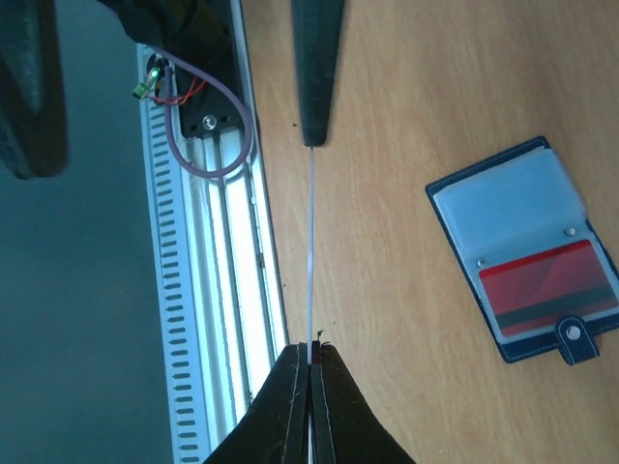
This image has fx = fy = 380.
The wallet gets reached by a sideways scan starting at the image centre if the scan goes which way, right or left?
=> right
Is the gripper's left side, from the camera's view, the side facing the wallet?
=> no
